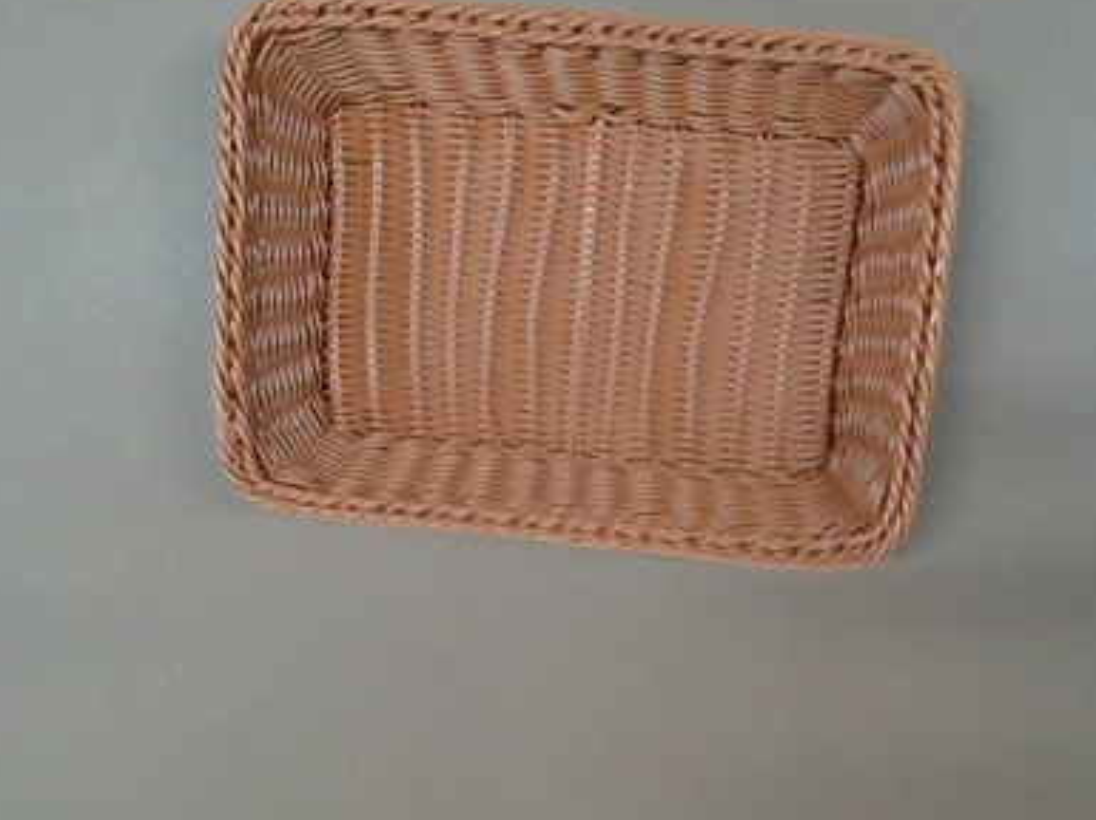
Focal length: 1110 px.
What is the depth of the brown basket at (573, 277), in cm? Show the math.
Actual size ~ 34.3 cm
Opposite edges: (219, 245), (942, 312)
Size in pixels = sqrt((942 - 219)**2 + (312 - 245)**2) = 726 px
Depth = focal length * actual size / size in pixels = 1110 * 34.3 / 726 = 52.4 cm
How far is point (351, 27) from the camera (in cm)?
50.9
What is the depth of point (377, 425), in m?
0.596
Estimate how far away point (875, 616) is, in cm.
60.5
